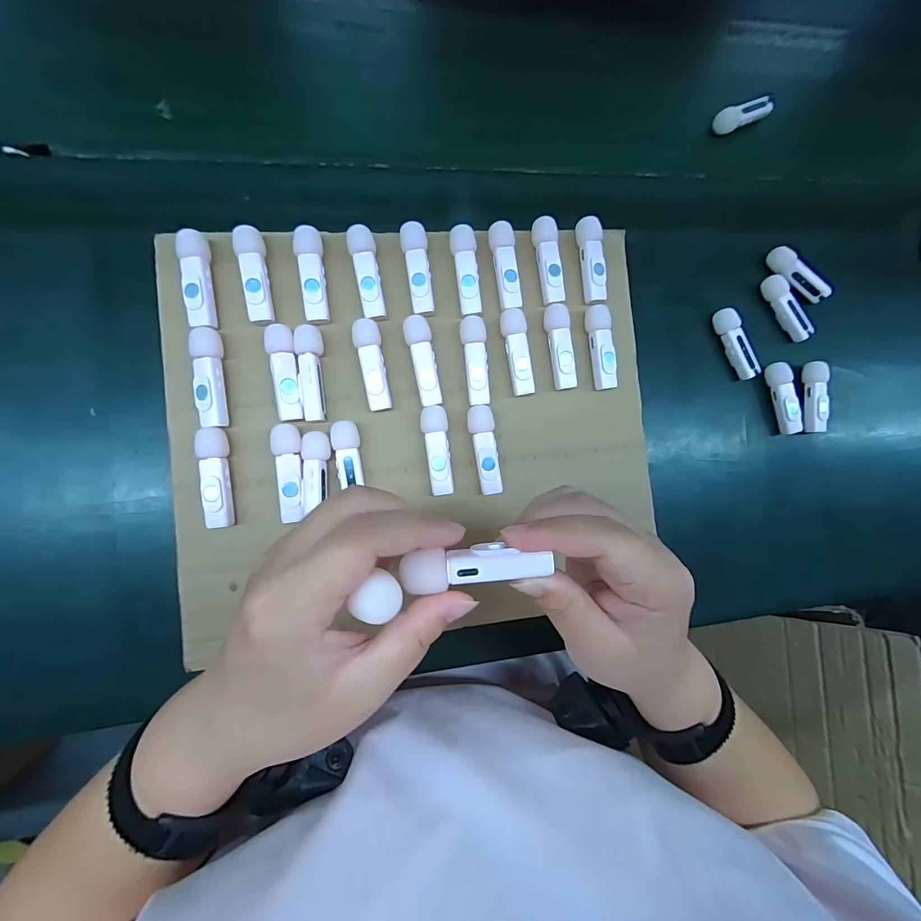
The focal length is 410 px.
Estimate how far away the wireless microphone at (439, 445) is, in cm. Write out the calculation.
Edge pixels: (432, 406), (441, 495)
Physical size across the view ≈ 6.6 cm
Size in pixels = √((441 − 432)² + (495 − 406)²) = 89 px
Distance = focal length × physical size ÷ size in pixels = 410 × 6.6 ÷ 89 = 30.4 cm
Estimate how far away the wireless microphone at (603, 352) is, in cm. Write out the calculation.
Edge pixels: (595, 304), (607, 389)
Physical size across the view ≈ 6.7 cm
Size in pixels = √((607 − 595)² + (389 − 304)²) = 86 px
Distance = focal length × physical size ÷ size in pixels = 410 × 6.7 ÷ 86 = 31.9 cm
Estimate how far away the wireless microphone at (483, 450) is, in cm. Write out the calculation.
Edge pixels: (478, 405), (492, 494)
Physical size across the view ≈ 6.8 cm
Size in pixels = √((492 − 478)² + (494 − 405)²) = 90 px
Distance = focal length × physical size ÷ size in pixels = 410 × 6.8 ÷ 90 = 31.0 cm
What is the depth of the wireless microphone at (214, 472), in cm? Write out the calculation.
Edge pixels: (210, 427), (218, 528)
Physical size across the view ≈ 6.8 cm
Size in pixels = √((218 − 210)² + (528 − 427)²) = 101 px
Distance = focal length × physical size ÷ size in pixels = 410 × 6.8 ÷ 101 = 27.6 cm
